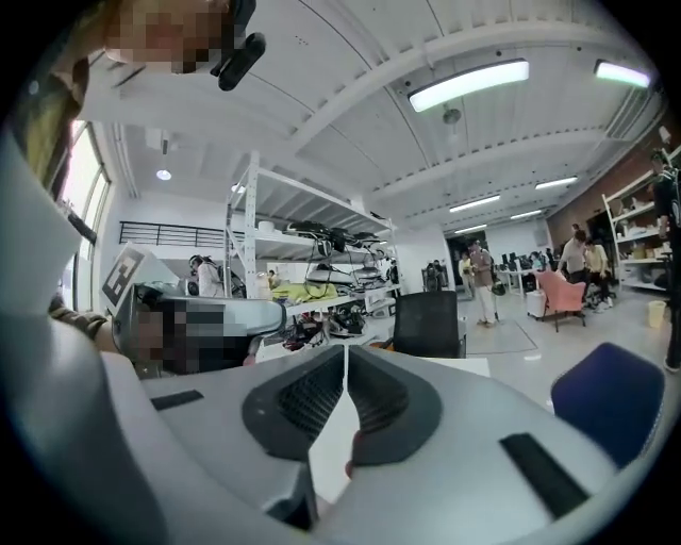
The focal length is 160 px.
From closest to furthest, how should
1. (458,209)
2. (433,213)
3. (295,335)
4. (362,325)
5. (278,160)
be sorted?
(295,335) → (362,325) → (278,160) → (458,209) → (433,213)

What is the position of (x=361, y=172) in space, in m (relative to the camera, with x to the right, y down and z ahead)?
(0.222, -1.655, 2.579)

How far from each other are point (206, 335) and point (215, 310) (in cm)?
2.1

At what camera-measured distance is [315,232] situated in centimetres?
121.8

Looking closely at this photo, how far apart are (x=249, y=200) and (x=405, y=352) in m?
1.465

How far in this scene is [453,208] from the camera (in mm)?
3360

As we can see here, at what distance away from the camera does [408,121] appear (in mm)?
1530

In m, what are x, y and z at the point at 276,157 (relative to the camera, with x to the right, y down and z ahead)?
(-0.868, -1.321, 1.607)

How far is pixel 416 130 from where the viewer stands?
1.659m

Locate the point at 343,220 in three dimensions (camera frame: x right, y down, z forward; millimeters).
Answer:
(-65, -565, 1912)

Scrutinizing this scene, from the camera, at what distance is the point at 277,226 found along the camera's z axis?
64.72 inches

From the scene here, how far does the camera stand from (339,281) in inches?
56.50

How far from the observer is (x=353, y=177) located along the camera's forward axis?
268.1cm

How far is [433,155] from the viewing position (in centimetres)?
215.3

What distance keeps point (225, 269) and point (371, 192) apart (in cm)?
307.3

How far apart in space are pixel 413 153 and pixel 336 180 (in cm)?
130.5

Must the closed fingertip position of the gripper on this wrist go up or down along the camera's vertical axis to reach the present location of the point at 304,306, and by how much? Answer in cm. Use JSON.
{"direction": "down", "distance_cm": 18.7}

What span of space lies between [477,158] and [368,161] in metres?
1.872

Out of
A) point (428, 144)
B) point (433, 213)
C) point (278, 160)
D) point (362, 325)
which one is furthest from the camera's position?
point (433, 213)

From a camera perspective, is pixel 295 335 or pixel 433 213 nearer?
pixel 295 335

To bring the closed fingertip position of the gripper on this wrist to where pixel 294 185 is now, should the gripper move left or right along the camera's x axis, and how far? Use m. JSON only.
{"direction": "left", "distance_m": 0.389}

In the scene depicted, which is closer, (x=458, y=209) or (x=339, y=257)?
(x=339, y=257)

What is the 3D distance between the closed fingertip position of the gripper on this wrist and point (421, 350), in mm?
1216

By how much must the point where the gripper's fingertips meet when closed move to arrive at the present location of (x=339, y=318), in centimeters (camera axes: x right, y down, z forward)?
(-8.6, 51.2, 159.2)

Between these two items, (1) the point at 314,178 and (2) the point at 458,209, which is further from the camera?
(2) the point at 458,209

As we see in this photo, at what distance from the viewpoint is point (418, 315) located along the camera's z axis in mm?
1162

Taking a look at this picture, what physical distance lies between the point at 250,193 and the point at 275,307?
0.947 metres
